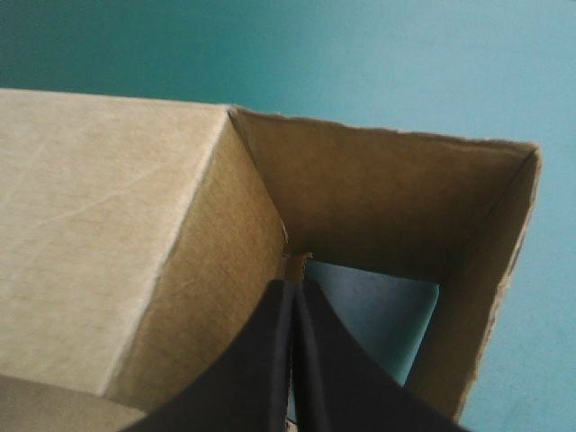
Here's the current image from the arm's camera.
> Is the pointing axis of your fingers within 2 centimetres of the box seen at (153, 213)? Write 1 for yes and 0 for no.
0
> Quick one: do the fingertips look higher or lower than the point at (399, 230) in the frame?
lower
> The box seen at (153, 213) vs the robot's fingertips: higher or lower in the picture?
higher
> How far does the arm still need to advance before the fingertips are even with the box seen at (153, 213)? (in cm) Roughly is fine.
3 centimetres
